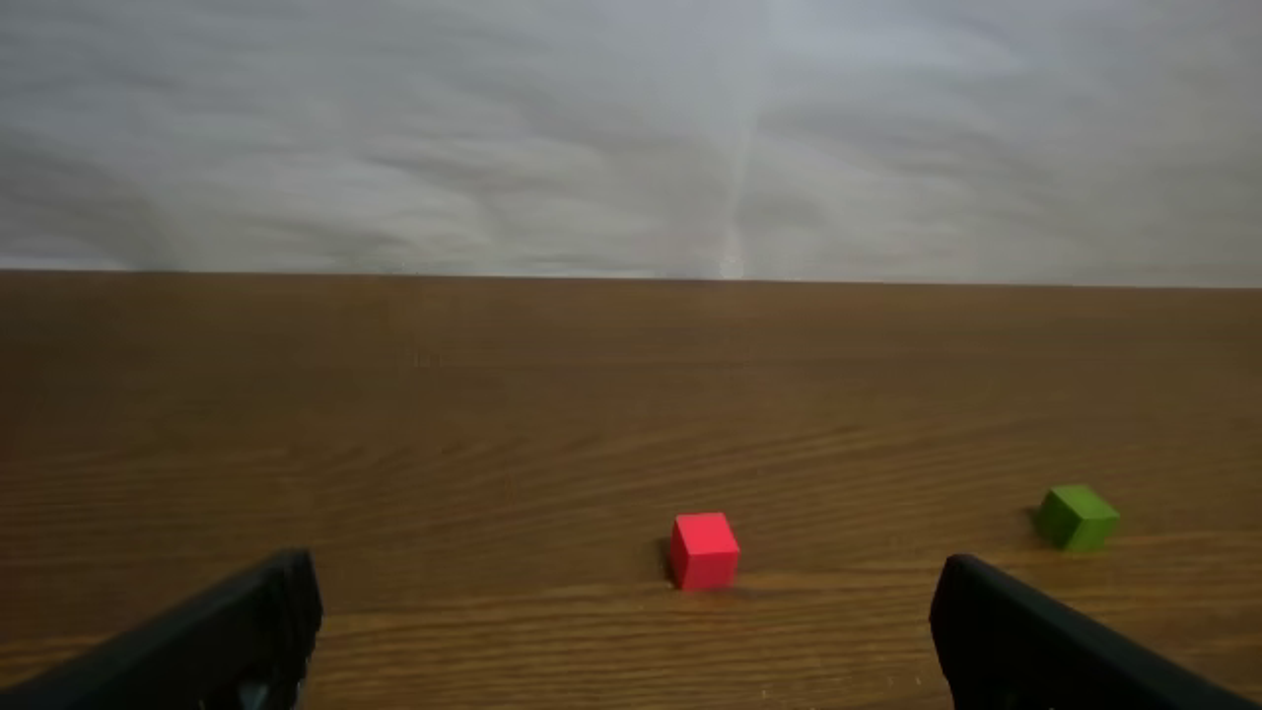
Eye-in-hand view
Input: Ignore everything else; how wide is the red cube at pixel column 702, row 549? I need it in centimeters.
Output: 4
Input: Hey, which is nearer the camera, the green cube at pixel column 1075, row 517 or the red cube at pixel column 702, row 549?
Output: red cube
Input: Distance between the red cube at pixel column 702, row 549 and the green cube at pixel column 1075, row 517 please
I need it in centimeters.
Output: 22
